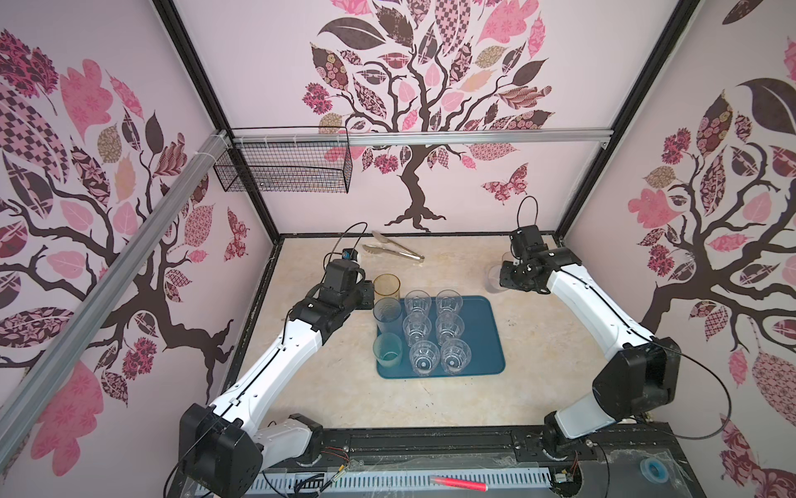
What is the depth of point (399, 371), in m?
0.88
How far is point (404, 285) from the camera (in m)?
1.07
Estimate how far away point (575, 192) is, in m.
1.13
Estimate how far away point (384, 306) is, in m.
0.90
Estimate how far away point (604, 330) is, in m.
0.48
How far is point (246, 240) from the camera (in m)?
1.05
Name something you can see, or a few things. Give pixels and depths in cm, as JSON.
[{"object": "clear glass near pink", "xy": [417, 302], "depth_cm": 101.1}, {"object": "clear tumbler glass", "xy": [447, 325], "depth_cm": 94.5}, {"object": "clear glass", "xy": [455, 355], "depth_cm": 89.8}, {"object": "grey blue plastic cup", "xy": [387, 312], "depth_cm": 92.1}, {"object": "green plastic cup", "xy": [387, 347], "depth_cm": 86.8}, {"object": "black wire mesh basket", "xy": [307, 167], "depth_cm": 81.7}]
